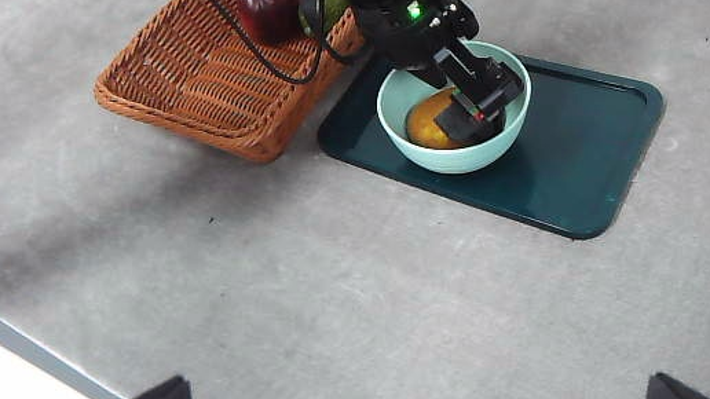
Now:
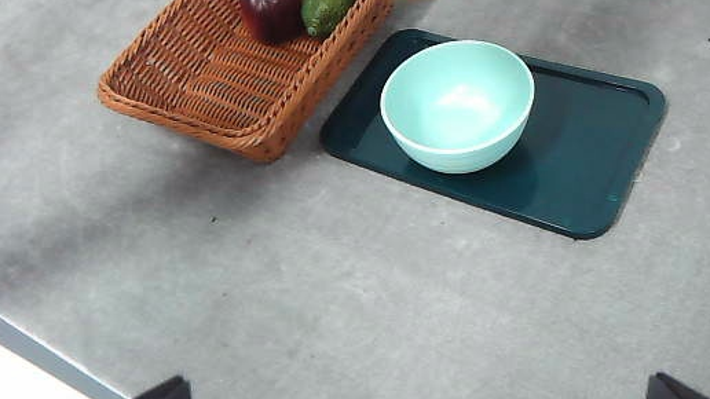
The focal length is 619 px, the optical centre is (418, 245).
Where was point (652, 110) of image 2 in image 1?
[650, 110]
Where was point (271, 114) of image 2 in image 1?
[268, 115]
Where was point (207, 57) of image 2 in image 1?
[204, 57]
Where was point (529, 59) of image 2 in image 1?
[526, 59]
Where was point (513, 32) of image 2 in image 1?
[511, 32]
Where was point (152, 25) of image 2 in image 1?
[149, 25]
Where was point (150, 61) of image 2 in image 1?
[147, 61]
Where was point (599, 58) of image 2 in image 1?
[597, 58]
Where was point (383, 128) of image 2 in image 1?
[380, 129]
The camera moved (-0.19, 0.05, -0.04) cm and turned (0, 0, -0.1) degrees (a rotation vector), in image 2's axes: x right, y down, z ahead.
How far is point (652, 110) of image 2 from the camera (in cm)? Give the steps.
Same point in image 1: (650, 110)
Lens distortion: small
Without the rotation = (650, 110) rotated by (0, 0, 0.1) degrees = (650, 110)
Disparity in x = 650 − 652 = -2 px, too small to triangulate
Depth ≈ 51.0 cm
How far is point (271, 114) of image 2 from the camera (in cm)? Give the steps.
Same point in image 1: (268, 115)
Lens distortion: small
Without the rotation = (268, 115) rotated by (0, 0, 0.1) degrees = (268, 115)
Disparity in x = 268 − 271 = -3 px, too small to triangulate
Depth ≈ 50.1 cm
